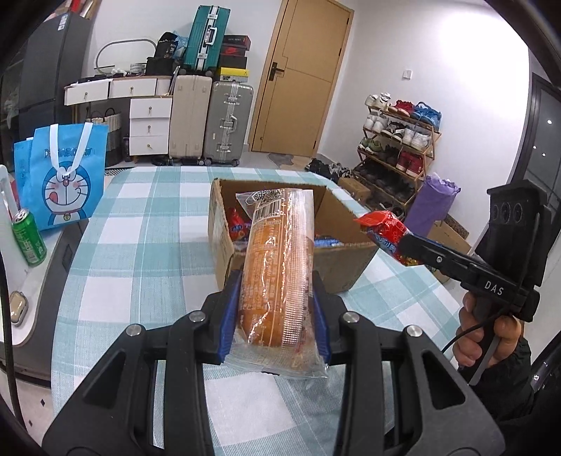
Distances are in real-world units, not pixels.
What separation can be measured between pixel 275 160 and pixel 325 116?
1190 mm

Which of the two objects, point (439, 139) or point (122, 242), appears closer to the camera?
point (122, 242)

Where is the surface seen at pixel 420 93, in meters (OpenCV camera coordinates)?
(1.672, -1.434, 1.717)

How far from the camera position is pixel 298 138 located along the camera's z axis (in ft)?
10.737

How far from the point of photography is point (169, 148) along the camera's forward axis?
2.051m

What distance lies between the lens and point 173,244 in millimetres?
413

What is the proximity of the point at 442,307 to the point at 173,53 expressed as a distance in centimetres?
271.1

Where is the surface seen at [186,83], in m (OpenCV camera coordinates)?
(-0.876, -1.354, 1.707)

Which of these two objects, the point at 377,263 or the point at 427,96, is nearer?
the point at 377,263

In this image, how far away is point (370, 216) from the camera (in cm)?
30.3

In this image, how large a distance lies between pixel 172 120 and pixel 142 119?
337 mm

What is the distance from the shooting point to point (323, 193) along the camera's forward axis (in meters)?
0.486

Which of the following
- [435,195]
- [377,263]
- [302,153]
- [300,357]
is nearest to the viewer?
[300,357]

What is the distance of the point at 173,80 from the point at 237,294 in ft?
7.680

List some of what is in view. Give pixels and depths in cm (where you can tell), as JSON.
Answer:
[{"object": "long clear-wrapped orange cake pack", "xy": [277, 260]}, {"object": "blue cartoon bag", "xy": [66, 175]}, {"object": "shoe rack", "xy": [399, 147]}, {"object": "green can", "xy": [29, 239]}, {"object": "open cardboard box", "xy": [336, 267], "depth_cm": 33.4}]

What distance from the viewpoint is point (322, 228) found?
1.591 feet

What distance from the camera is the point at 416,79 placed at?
5.610 feet

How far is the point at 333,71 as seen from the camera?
276.1 cm
